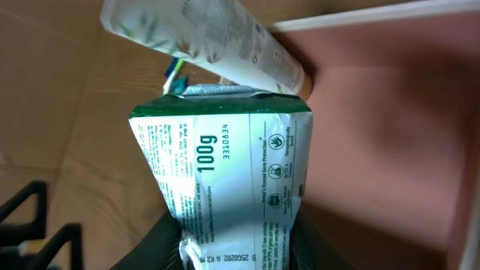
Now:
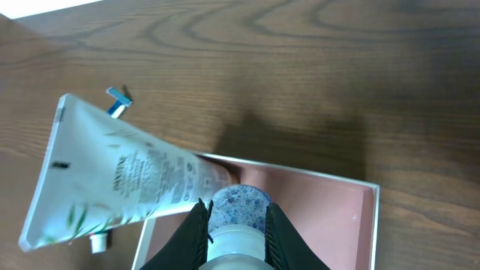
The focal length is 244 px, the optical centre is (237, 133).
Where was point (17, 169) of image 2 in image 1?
[121, 104]
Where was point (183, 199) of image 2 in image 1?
[251, 59]
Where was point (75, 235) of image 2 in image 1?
[148, 41]
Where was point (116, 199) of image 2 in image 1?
[184, 23]
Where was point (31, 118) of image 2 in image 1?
[129, 62]
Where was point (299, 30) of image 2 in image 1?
out of view
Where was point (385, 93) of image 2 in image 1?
out of view
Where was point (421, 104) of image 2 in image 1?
out of view
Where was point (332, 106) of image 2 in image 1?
out of view
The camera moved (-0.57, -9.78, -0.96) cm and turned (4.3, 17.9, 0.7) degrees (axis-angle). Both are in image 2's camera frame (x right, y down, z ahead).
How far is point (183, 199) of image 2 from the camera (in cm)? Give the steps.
In image 1: (251, 59)
Lens distortion: small
With the camera's turn undone = (251, 59) rotated by (-4.3, -17.9, -0.7) degrees = (173, 77)
Shift in y = 77 - 199 = -122 px
Pixels from centre = 77 - 133 = -56 px
Depth = (focal length * move down - pixels from centre * move ahead) / shift = (244 * (-9.78) - (-56) * (-0.96)) / (-122) = (-2386.32 - 53.76) / (-122) = -2440.08 / (-122) = 20.0 cm
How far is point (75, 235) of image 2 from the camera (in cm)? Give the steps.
In image 1: (148, 41)
Lens distortion: small
With the camera's turn undone = (148, 41) rotated by (-4.3, -17.9, -0.7) degrees = (50, 48)
Shift in y = 48 - 235 = -187 px
Pixels from centre = 48 - 133 = -85 px
Depth = (focal length * move down - pixels from centre * move ahead) / shift = (244 * (-9.78) - (-85) * (-0.96)) / (-187) = (-2386.32 - 81.6) / (-187) = -2467.92 / (-187) = 13.2 cm
